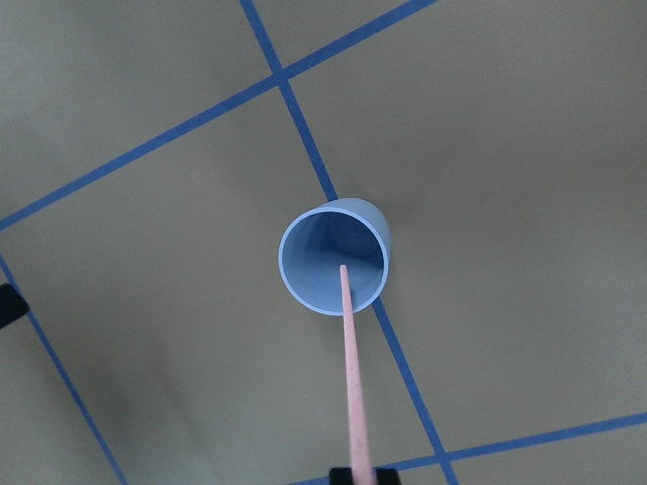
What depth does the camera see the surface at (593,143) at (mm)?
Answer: 359 mm
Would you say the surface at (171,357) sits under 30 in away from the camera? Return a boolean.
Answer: true
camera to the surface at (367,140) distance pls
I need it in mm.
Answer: 400 mm
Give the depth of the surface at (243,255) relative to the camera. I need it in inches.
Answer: 18.0 in
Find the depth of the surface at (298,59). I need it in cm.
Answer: 39.6 cm
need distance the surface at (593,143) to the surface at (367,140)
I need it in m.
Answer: 0.176 m
